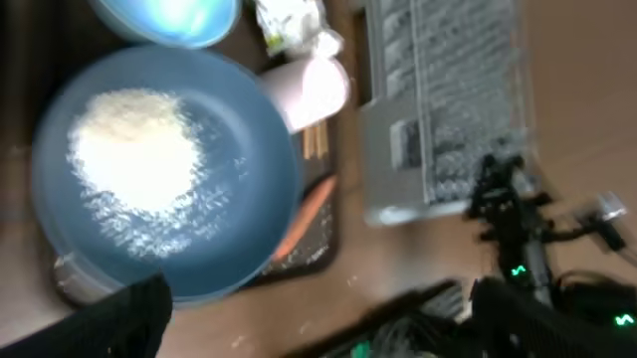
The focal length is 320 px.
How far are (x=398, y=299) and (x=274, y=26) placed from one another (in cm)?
43.1

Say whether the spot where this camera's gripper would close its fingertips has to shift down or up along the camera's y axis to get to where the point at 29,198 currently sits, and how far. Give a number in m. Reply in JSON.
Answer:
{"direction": "up", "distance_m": 0.021}

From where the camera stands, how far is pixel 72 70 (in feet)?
0.800

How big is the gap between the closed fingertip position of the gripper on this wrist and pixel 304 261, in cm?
29.6

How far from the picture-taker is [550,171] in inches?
32.63

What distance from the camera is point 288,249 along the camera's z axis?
1.114 ft

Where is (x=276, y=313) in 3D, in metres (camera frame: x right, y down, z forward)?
(-0.049, 0.147, 0.354)

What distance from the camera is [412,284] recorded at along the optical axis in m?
0.546

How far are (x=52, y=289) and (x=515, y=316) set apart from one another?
28.3cm

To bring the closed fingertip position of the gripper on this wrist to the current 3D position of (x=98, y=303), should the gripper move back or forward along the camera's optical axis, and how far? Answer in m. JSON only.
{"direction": "back", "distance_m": 0.022}

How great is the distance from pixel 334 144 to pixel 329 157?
0.71 inches

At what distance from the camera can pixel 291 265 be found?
37.0cm

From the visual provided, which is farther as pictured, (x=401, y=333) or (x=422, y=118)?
(x=401, y=333)

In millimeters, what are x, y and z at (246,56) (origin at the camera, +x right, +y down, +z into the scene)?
(-82, -135, 353)

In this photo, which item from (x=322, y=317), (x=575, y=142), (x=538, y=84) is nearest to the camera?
(x=322, y=317)

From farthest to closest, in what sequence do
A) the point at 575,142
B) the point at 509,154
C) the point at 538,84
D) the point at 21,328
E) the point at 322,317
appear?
the point at 538,84, the point at 575,142, the point at 509,154, the point at 322,317, the point at 21,328

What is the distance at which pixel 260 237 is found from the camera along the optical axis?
1.029ft

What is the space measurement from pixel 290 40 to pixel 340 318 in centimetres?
34.8

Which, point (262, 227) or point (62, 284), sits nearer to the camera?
point (62, 284)

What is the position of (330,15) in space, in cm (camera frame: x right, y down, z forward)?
(1.4, -23.2, 45.3)

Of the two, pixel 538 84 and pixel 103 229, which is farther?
pixel 538 84

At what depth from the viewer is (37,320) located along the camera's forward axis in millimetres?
219

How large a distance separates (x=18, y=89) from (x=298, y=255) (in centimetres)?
28.5

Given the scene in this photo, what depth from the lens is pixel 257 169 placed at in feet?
1.094

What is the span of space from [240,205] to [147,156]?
0.097 meters

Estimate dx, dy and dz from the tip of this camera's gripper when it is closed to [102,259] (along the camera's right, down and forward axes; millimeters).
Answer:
(-160, 25, 140)

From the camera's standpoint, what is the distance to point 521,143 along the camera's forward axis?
0.750 m
